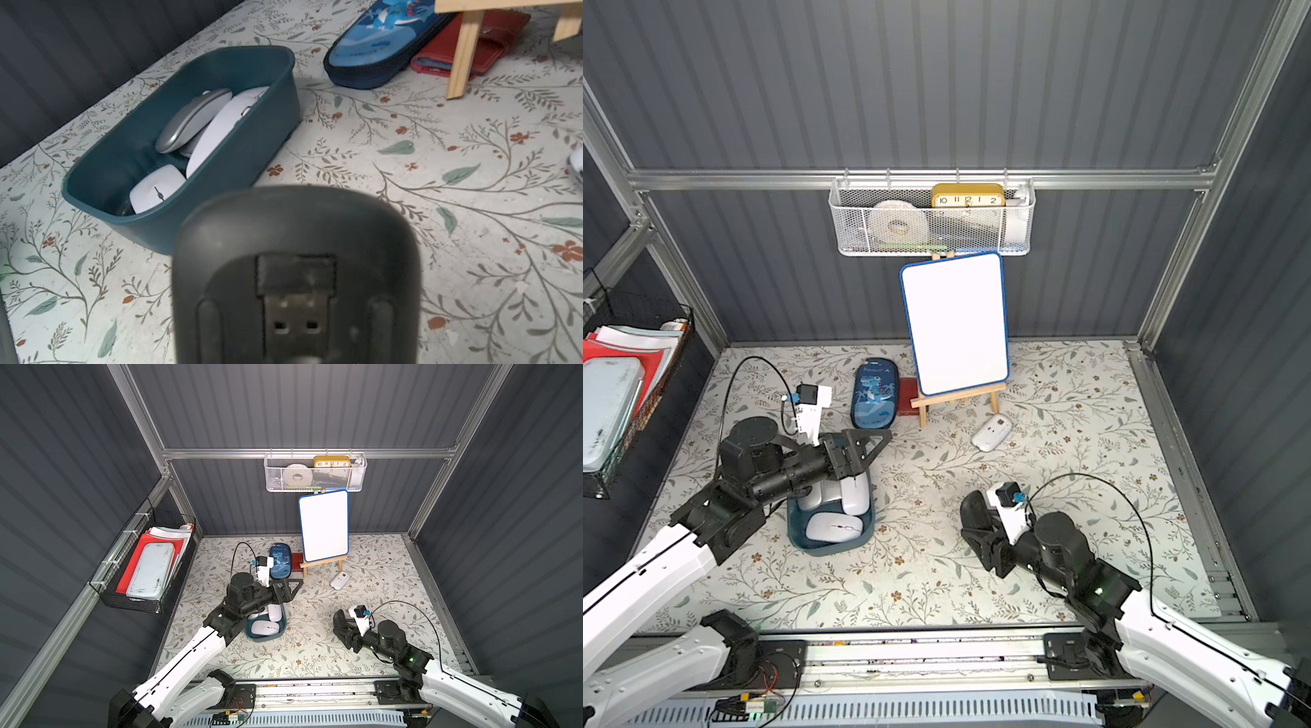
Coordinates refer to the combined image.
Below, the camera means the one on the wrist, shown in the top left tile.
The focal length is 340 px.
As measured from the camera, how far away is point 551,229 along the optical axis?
0.702 ft

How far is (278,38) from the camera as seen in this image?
57.7 centimetres

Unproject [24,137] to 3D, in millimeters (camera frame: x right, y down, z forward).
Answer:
(-458, -67, 603)

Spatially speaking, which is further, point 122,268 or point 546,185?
point 122,268

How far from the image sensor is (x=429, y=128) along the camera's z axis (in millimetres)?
316

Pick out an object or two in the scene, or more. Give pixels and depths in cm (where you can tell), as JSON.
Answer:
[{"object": "black plastic mouse", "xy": [294, 323]}, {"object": "flat silver mouse", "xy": [195, 119], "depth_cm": 37.6}, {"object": "small white mouse", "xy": [158, 189]}]

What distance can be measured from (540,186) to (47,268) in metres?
0.46

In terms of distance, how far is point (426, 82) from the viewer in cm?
36.7

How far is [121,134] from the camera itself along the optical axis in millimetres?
375

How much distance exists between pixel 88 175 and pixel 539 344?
0.39m

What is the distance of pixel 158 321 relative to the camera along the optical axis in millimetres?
261

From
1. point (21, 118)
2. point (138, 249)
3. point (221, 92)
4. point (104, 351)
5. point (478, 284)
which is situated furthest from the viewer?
point (21, 118)

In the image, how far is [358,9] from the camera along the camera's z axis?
548mm

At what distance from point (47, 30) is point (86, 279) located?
468 mm

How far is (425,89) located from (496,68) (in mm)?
70

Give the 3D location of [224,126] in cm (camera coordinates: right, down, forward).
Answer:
(-6.4, -4.7, 33.3)

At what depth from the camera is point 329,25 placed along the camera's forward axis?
54.5 centimetres

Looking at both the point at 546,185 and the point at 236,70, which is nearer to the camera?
the point at 546,185
